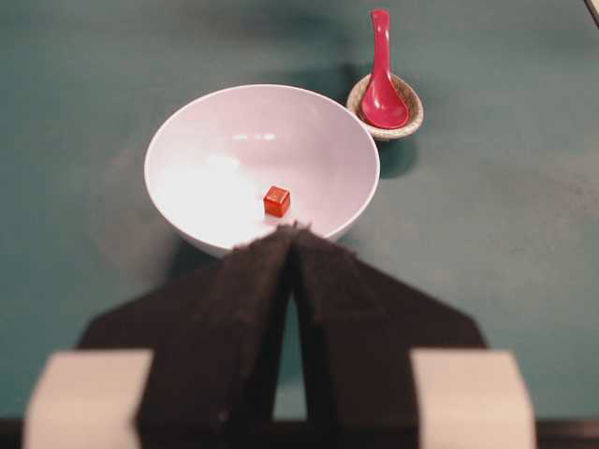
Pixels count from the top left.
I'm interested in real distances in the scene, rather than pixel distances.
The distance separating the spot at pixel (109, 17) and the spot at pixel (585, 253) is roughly 445 mm.
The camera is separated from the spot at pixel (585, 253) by 388 mm.
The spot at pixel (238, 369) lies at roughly 65 mm from the camera.
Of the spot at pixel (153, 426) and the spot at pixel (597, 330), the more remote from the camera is the spot at pixel (597, 330).
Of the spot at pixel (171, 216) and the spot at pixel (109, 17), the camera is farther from the spot at pixel (109, 17).
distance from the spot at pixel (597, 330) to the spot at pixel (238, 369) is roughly 346 mm
